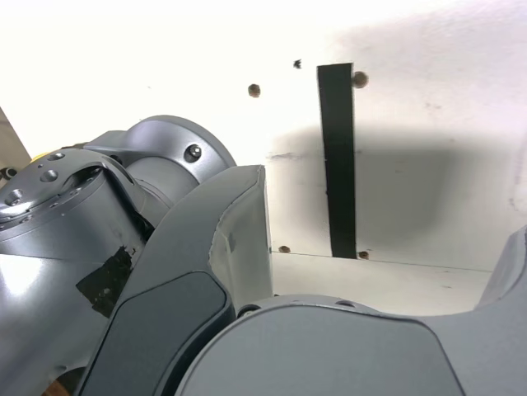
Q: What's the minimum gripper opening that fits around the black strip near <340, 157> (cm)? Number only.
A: 1.9
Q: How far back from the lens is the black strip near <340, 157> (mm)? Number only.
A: 213
